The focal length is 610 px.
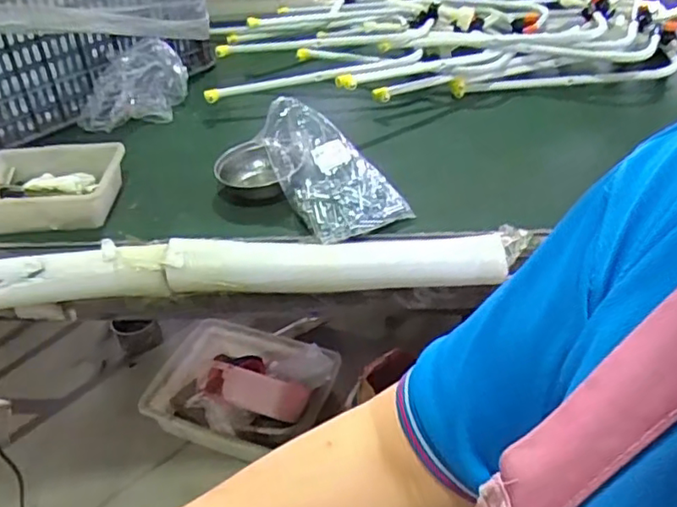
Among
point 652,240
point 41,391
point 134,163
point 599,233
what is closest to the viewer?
point 652,240

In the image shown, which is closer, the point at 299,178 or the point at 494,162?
the point at 299,178

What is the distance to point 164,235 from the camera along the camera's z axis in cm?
97.2

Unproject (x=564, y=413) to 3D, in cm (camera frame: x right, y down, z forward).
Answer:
(8.4, 5.9, 22.7)

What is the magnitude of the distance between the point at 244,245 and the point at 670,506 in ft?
2.607

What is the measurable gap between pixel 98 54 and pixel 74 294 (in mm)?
638

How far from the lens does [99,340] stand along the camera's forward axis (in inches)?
79.66

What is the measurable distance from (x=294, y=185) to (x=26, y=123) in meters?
0.618

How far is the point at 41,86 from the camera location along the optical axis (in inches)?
48.92

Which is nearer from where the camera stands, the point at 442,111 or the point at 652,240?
the point at 652,240

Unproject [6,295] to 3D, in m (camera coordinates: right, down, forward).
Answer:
(-0.487, 0.061, 0.893)

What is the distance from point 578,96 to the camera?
4.242 ft

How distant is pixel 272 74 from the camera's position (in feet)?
5.111

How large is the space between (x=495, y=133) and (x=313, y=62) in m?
0.525

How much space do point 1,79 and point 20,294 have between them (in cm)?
50.7

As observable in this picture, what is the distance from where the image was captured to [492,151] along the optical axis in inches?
47.61

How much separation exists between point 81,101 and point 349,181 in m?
0.699

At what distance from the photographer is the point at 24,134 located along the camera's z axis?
125.9cm

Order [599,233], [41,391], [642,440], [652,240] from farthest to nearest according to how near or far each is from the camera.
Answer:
[41,391] → [599,233] → [652,240] → [642,440]

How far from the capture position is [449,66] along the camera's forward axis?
51.16 inches

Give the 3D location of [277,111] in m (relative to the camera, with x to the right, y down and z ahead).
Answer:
(-0.102, -0.236, 1.018)

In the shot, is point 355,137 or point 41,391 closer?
point 355,137

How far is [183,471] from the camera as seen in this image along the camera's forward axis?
167.1cm
